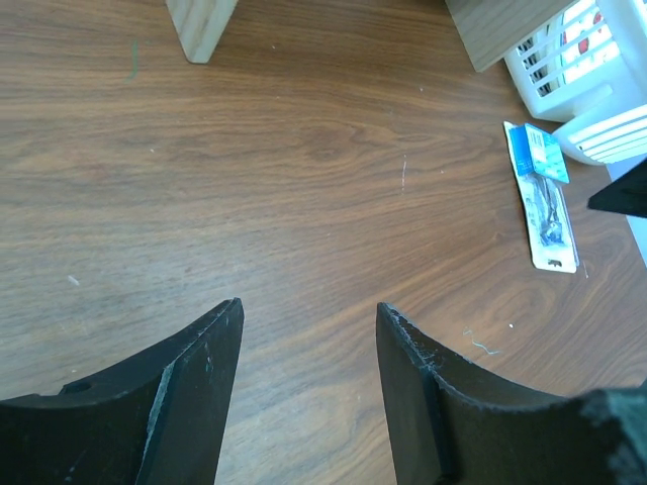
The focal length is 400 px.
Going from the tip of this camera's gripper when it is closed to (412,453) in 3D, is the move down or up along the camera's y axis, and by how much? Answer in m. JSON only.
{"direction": "down", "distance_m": 0.022}

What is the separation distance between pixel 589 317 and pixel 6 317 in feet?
1.94

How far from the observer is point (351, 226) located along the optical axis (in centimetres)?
32.3

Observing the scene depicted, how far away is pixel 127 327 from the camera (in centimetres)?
21.5

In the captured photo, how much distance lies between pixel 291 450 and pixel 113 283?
148 millimetres

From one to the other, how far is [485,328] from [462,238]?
0.09 m

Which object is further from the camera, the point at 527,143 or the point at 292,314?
the point at 527,143

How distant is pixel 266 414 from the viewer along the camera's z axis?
0.24m

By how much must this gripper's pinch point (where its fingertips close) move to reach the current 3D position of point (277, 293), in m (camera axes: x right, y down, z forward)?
(-0.028, 0.008, 0.122)

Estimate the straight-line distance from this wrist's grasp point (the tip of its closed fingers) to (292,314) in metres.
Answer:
0.13

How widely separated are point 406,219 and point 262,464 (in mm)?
230

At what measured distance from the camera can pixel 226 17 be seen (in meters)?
0.25

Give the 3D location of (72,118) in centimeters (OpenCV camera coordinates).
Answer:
(-15.1, -7.4, 22.8)

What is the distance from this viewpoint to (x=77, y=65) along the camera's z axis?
23.8 centimetres

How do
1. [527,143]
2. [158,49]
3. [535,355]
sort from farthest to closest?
[527,143], [535,355], [158,49]

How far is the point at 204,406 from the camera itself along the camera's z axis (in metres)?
0.10

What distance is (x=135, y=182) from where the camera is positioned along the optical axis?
23.9 cm

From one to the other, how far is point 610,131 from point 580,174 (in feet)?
0.33

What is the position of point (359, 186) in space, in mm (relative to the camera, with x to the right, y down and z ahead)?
(25, -51, 341)

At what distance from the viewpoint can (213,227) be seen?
258 millimetres

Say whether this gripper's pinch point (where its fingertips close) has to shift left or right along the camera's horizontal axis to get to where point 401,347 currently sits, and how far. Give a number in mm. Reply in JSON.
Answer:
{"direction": "right", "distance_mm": 26}

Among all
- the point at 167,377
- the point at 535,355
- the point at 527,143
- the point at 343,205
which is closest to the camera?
the point at 167,377

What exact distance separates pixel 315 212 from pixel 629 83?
42.4 centimetres

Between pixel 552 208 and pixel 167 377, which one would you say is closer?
pixel 167 377

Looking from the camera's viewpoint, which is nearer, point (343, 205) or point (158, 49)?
point (158, 49)

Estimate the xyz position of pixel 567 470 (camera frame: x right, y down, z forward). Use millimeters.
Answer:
(24, 22, 39)

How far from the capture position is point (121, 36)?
258mm
